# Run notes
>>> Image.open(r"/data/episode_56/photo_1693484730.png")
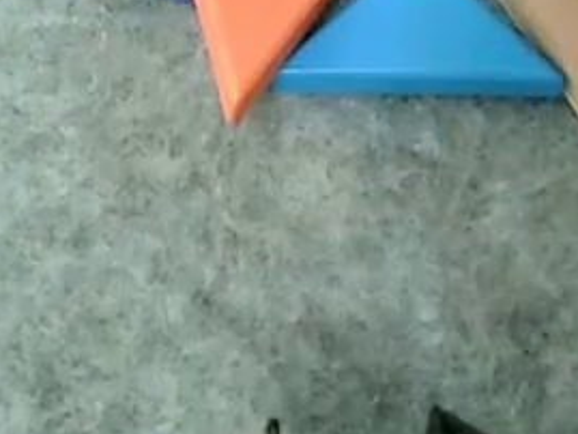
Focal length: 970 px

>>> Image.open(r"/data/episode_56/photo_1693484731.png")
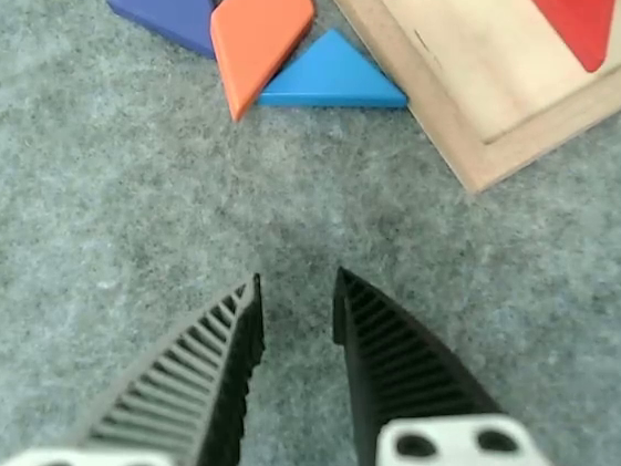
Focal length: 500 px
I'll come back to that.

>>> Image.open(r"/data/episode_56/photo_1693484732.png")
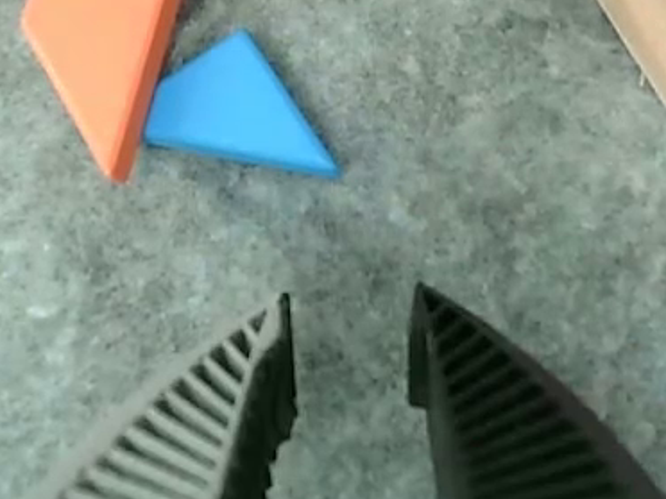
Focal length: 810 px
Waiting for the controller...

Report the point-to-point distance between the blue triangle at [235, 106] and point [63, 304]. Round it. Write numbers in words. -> five centimetres
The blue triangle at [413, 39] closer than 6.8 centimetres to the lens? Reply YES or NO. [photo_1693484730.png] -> NO
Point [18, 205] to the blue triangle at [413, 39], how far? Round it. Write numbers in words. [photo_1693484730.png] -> seven centimetres
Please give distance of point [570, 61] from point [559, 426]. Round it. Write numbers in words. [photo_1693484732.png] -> nine centimetres
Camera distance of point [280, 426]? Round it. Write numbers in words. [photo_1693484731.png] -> fourteen centimetres
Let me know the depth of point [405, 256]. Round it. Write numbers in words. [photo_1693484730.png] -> sixteen centimetres
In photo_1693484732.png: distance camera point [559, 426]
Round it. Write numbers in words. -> ten centimetres
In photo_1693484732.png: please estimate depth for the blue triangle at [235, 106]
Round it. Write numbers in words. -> fifteen centimetres
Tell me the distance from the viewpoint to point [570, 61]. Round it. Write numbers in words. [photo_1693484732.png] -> sixteen centimetres
